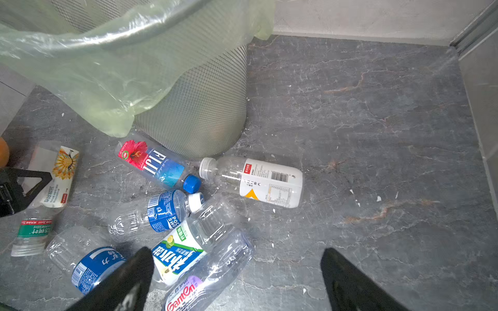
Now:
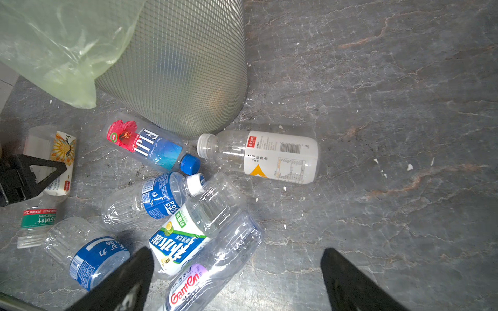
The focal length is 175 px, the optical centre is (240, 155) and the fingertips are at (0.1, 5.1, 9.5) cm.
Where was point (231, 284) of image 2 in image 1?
[222, 297]
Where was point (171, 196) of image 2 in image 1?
[174, 212]
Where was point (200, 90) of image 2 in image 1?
[207, 124]
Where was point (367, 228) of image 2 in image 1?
[343, 250]
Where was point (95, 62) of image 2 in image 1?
[136, 107]
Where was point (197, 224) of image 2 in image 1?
[196, 238]
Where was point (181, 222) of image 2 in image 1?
[182, 236]
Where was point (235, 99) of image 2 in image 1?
[235, 129]
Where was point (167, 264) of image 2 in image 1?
[166, 274]
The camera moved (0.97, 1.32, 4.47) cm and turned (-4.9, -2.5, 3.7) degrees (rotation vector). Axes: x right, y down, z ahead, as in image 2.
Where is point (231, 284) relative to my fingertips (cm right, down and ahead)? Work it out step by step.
Match in image 1: (222, 297)
Lens distortion: small, but non-square pixels can throw off triangulation
Estimated depth ≈ 27.6 cm
Right of the camera ≈ -1.4 cm
Down from the camera ≈ 19.0 cm
Offset = (right, down, depth) - fingertips = (-1.4, 19.0, 27.6) - (0.1, 5.1, 9.5) = (-1.5, 13.9, 18.1) cm
Would the fingertips close on that exact spot? no
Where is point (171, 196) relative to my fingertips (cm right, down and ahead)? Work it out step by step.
Match in image 1: (174, 212)
Lens distortion: small
Without the rotation = (174, 212) rotated by (4.9, 2.5, -3.7) degrees = (187, 199)
Shift in x = 187 - 171 = 16 px
Pixels from centre = 187 - 240 = -53 px
Depth = (focal length * move right - pixels from centre * move ahead) / shift = (175 * 0.97 - (-53) * 4.47) / 16 = (169.75 - (-236.91)) / 16 = 406.66 / 16 = 25.4 cm
Right of the camera ≈ -10.0 cm
Down from the camera ≈ 5.5 cm
Offset = (right, down, depth) - fingertips = (-10.0, 5.5, 25.4) - (0.1, 5.1, 9.5) = (-10.1, 0.4, 15.9) cm
Would the fingertips close on that exact spot? no
